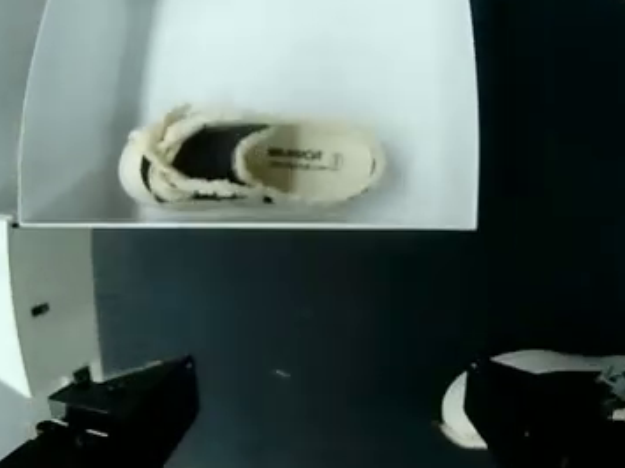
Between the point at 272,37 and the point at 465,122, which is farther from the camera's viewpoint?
the point at 272,37

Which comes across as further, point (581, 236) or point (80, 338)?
point (80, 338)

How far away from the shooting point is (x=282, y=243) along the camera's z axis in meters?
0.37

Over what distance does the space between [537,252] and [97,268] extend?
1.657ft

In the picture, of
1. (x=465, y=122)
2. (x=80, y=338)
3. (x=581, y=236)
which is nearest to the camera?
(x=465, y=122)

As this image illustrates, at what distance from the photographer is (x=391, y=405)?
358mm

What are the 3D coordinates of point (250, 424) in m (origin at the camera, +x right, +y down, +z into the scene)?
(-0.074, 0.224, 0.393)

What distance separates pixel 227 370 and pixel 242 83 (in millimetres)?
310

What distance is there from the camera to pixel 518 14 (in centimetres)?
30.1

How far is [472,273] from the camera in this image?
334 millimetres

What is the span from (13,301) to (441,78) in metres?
0.96

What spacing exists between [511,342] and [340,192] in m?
0.23

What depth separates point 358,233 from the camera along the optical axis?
0.35 metres

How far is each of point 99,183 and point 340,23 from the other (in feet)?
1.04

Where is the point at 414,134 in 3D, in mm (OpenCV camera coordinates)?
(96, -94, 333)

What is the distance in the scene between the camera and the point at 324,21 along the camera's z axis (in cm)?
33.8

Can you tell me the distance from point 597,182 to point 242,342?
1.365 ft

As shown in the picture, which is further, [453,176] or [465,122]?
[453,176]

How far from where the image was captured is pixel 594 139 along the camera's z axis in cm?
29.7

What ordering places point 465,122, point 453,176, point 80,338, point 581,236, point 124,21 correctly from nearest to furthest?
point 465,122 → point 453,176 → point 581,236 → point 124,21 → point 80,338

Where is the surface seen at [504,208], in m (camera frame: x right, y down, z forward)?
(0.184, -0.025, 0.324)

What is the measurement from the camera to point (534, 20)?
298 mm

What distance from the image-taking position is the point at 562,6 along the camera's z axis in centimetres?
28.7
